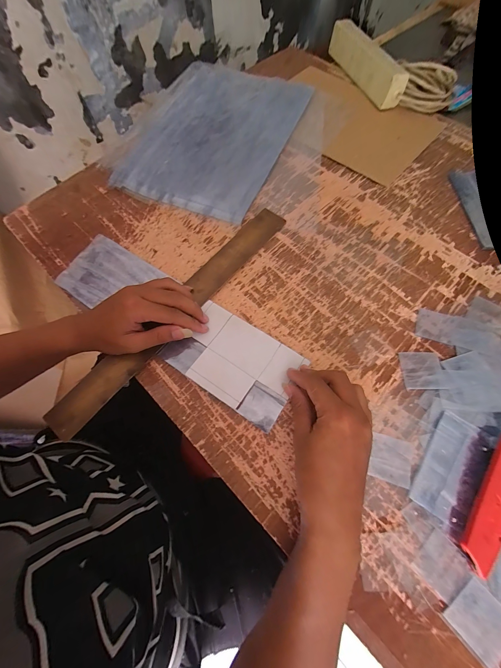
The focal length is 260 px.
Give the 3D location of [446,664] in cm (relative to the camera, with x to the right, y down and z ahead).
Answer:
(17.4, 29.4, 22.7)

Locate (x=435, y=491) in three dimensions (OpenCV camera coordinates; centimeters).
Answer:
(19.5, 16.7, 27.0)

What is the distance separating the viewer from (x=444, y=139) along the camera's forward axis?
19.38 inches

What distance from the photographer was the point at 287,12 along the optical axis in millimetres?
899

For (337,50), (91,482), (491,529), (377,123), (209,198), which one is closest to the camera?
(491,529)

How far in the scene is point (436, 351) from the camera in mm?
334

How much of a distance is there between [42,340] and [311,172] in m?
0.499

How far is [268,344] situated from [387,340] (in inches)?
6.32

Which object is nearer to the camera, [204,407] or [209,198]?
[204,407]

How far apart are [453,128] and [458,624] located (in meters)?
0.762

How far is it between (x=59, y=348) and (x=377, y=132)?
651 millimetres

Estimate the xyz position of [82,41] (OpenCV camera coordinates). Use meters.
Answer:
(-0.419, -0.729, 0.636)

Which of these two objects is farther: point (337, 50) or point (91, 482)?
point (337, 50)

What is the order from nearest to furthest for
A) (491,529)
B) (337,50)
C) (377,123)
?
(491,529)
(377,123)
(337,50)

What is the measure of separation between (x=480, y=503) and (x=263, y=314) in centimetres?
30.9

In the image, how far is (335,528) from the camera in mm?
211

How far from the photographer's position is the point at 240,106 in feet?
1.697

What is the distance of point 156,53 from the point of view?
72.1 centimetres

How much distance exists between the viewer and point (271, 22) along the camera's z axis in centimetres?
88.0

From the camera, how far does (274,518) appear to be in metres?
0.275

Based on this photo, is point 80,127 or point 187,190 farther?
point 80,127

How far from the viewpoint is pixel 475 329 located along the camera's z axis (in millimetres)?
343

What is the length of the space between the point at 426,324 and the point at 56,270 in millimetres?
565
